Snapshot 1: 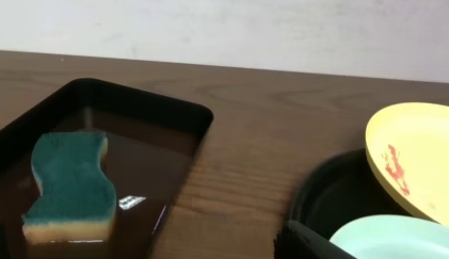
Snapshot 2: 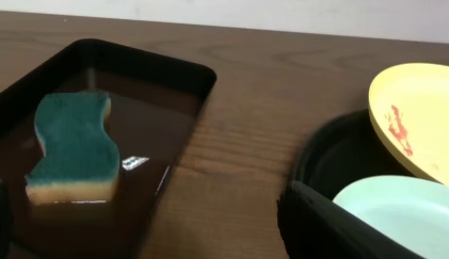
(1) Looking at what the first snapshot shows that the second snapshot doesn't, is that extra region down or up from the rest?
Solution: up
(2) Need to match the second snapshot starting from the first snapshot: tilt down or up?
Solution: down
